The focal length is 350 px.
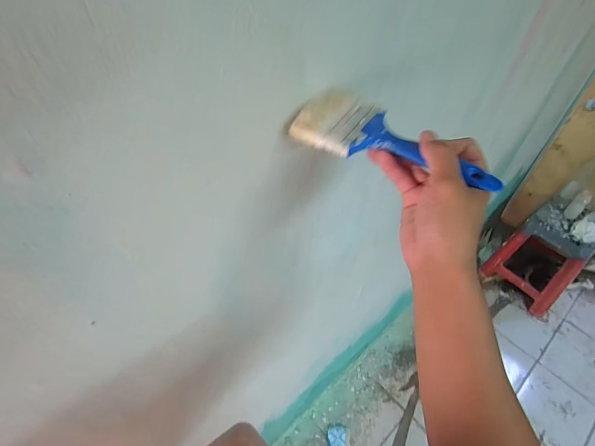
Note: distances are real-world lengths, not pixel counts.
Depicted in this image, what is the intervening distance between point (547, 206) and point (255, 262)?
5.020 ft

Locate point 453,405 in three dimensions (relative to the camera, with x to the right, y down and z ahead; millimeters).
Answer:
(135, 157, 297)

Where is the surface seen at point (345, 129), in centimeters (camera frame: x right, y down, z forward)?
(4.8, -9.1, 34.1)

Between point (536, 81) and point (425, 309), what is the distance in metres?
0.930

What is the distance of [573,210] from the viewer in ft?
4.752

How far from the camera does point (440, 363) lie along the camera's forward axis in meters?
0.305

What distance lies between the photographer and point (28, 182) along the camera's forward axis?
23.0 cm

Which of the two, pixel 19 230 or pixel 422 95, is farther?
pixel 422 95

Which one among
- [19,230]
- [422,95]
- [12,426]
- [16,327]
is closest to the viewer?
[19,230]

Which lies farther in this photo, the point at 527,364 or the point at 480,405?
the point at 527,364

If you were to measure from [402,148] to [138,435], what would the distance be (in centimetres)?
55.1

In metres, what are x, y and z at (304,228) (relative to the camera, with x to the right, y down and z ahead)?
(0.012, 0.008, 0.517)

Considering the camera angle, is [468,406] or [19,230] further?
[468,406]

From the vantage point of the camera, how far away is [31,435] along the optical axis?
1.212 feet

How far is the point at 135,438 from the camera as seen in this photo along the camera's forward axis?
0.526 metres

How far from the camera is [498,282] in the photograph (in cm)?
176.7

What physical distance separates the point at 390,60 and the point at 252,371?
0.674 m

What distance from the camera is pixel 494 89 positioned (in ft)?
2.381

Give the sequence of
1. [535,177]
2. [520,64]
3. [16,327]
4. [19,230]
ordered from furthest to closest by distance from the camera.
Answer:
[535,177]
[520,64]
[16,327]
[19,230]

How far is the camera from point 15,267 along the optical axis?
25.3 cm

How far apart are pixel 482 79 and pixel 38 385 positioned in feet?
2.608

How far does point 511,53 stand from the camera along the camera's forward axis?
675mm

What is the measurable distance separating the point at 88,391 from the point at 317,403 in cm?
120.4
